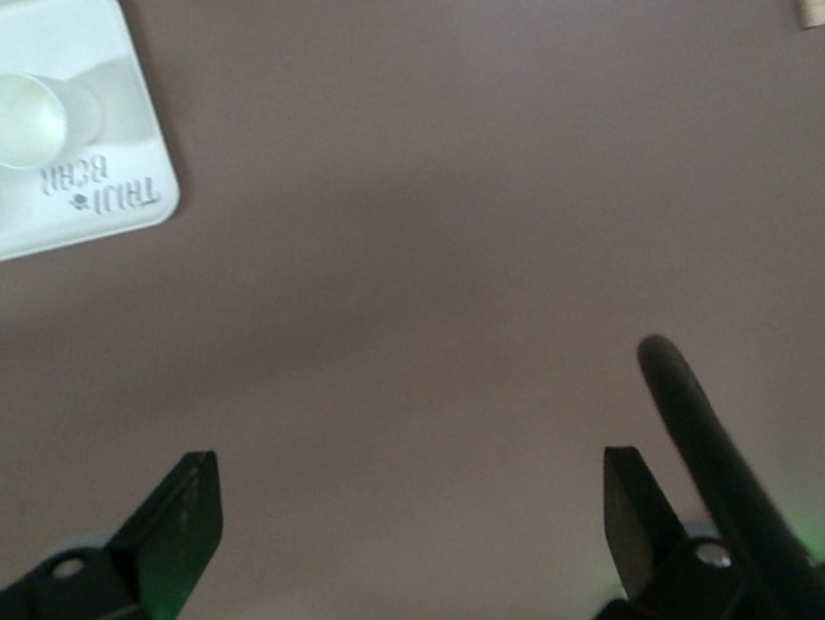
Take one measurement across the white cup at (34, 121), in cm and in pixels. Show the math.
True span ≈ 7.7 cm
Edge pixels: (34, 76), (34, 167)
Apparent span = 167 - 76 = 91 px
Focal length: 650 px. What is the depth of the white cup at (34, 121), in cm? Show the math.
Distance from the camera = focal length · true span / apparent span = 650 · 7.7 / 91 = 55.0 cm
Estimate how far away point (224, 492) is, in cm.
67.3
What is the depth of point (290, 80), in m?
0.581
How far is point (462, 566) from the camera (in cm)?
69.8
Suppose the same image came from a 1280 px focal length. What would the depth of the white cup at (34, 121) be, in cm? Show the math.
Distance from the camera = focal length · true span / apparent span = 1280 · 7.7 / 91 = 108.3 cm
